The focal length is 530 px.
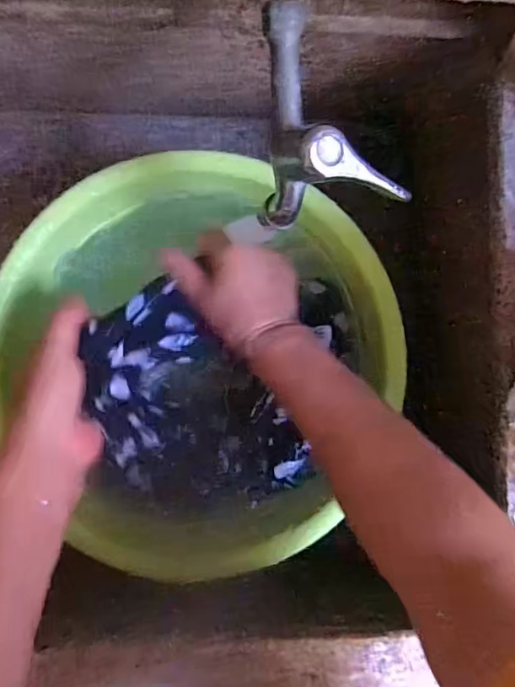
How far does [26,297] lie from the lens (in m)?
0.448

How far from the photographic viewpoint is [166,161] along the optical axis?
0.450 metres

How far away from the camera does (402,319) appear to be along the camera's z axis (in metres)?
0.461

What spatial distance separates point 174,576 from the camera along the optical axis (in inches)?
17.82

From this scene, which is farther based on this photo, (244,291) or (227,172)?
(227,172)

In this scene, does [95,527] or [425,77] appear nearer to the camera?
[425,77]

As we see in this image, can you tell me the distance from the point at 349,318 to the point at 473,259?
0.116 metres

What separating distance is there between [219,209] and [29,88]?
0.261 metres

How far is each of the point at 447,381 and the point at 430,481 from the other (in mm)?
127

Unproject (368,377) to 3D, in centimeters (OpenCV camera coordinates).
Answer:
(9.7, 2.9, 47.3)

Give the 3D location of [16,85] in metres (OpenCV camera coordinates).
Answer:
(-0.255, -0.272, 0.537)

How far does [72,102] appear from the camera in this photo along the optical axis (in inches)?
22.20

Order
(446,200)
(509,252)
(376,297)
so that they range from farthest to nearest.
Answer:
(376,297), (446,200), (509,252)

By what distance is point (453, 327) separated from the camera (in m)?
0.417

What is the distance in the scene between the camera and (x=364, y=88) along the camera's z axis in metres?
0.417

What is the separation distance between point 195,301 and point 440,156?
22.6 centimetres

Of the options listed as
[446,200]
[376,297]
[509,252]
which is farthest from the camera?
[376,297]

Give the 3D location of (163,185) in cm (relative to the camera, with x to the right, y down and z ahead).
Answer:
(-8.4, -14.1, 46.2)

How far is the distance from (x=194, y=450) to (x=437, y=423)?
0.692ft

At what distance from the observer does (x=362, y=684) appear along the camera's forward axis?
1.206ft

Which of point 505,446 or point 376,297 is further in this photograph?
point 376,297

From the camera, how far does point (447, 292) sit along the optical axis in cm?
42.3

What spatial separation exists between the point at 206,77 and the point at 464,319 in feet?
1.182
